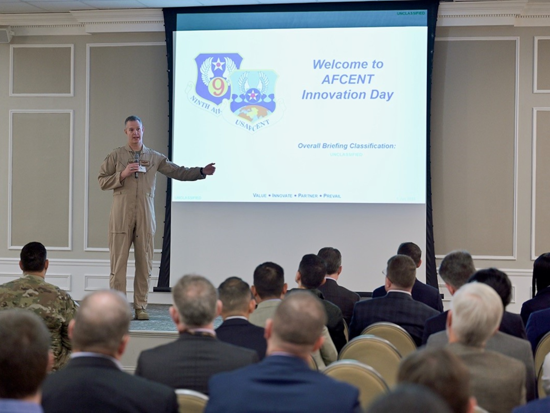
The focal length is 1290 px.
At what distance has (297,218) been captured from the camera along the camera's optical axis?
13.6 metres

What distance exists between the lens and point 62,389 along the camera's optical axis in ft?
11.1

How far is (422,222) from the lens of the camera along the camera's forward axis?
13145 millimetres

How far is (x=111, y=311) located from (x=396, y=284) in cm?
365

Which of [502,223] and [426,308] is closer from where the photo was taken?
[426,308]

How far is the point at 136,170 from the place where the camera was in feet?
35.5

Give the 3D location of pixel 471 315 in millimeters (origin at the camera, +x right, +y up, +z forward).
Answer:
(642, -357, 4208)

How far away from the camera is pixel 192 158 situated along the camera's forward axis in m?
13.6

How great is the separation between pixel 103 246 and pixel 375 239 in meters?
3.12

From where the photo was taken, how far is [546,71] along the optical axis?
13.1 metres

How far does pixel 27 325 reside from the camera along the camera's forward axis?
308 centimetres

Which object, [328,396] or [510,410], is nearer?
[328,396]

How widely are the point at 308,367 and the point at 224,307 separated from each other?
2.01m

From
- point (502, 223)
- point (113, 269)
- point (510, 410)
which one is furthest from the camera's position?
point (502, 223)

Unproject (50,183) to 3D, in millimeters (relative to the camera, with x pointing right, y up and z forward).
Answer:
(-2551, 266, 14645)

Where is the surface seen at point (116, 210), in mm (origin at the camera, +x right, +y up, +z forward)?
(-1381, -31, 11224)

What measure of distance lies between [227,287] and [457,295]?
4.59 ft

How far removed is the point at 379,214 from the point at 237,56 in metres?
2.23

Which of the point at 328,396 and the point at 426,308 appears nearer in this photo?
the point at 328,396

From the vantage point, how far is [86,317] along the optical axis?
362 centimetres

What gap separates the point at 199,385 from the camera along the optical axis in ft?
14.1

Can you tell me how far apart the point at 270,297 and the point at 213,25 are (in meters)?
7.39

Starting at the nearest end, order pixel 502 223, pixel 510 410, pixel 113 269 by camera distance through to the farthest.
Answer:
pixel 510 410 < pixel 113 269 < pixel 502 223
